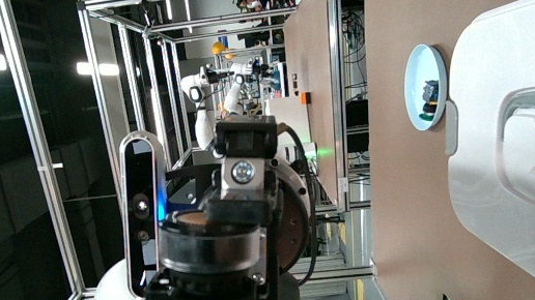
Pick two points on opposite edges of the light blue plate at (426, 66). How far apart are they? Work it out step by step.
Physical span ≈ 17.9 cm
Opposite edges: (426, 45), (426, 129)
Span in pixels = 129 − 45 = 84 px
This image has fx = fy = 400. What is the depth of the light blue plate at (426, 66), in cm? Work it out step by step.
Distance = focal length × physical span / span in pixels = 400 × 17.9 / 84 = 85.2 cm
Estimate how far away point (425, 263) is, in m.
1.019
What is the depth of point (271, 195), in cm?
16.3
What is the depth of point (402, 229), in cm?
117.7
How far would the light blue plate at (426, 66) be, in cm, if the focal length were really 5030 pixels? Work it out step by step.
Distance = focal length × physical span / span in pixels = 5030 × 17.9 / 84 = 1071.9 cm
